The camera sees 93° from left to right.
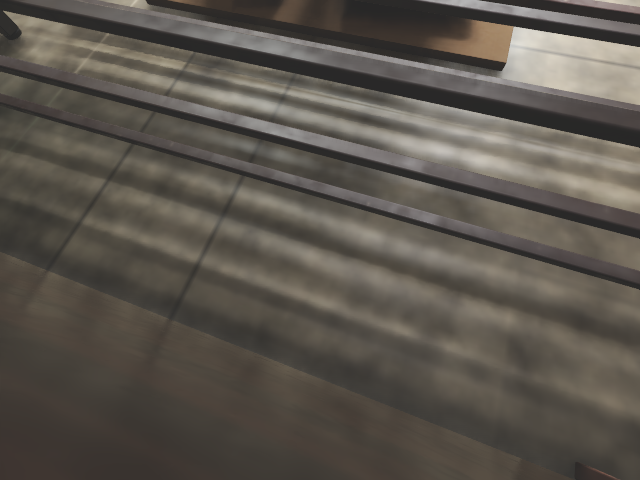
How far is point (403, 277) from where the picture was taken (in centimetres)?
58.3

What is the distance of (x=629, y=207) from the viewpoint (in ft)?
1.992

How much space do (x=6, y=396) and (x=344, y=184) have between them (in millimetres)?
615

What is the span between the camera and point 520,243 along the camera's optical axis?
0.386 m

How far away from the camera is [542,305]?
0.550m

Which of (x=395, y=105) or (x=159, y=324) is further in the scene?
(x=395, y=105)

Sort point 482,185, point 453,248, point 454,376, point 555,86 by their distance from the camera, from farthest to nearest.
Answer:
point 555,86, point 453,248, point 454,376, point 482,185

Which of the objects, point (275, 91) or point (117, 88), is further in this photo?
point (275, 91)

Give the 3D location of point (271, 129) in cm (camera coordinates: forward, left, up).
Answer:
(34.5, 5.5, 12.6)

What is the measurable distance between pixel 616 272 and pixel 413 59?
0.671 m

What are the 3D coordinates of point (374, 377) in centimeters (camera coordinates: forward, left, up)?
(52.4, -9.4, -23.8)

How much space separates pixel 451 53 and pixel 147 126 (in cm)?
78.3

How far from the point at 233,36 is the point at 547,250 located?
422 millimetres

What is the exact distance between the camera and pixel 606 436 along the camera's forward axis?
474 millimetres

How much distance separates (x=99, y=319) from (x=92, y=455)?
254mm

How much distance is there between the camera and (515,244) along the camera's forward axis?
38.5 centimetres

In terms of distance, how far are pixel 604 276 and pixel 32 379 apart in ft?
1.707

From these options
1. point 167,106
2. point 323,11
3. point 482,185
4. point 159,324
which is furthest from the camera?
point 323,11

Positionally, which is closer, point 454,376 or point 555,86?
point 454,376

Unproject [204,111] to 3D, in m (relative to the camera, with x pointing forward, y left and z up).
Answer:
(0.360, 0.138, 0.153)

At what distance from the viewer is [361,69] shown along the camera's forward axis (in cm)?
23.0

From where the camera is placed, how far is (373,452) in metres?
0.186

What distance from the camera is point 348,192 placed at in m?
0.427
